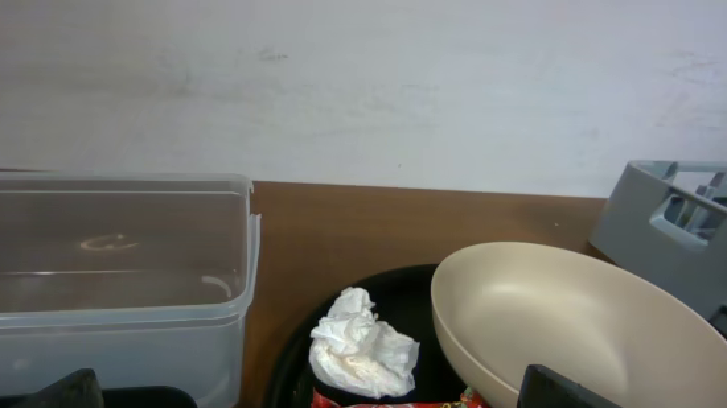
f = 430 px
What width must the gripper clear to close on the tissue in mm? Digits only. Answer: 75
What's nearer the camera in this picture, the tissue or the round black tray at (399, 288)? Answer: tissue
